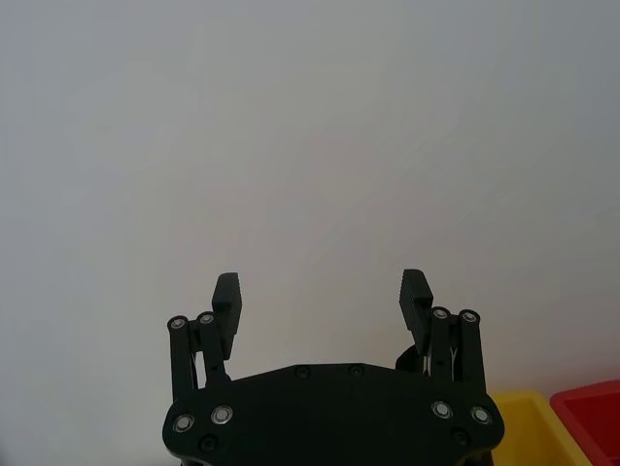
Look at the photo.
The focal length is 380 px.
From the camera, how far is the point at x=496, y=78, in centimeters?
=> 30.4cm.
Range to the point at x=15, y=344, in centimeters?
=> 40.2cm.
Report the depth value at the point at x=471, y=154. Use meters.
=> 0.323m.
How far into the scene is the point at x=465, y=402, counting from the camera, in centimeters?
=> 10.0cm.
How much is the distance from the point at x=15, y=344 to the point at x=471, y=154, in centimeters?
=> 49.5cm.
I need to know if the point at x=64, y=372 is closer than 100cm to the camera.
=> Yes.
